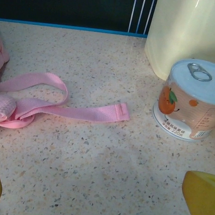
[request] my fingertips and the orange fruit label located at (x=195, y=104): how far apart? A rough figure will do. Spell it out.
[reply] Fourteen centimetres.
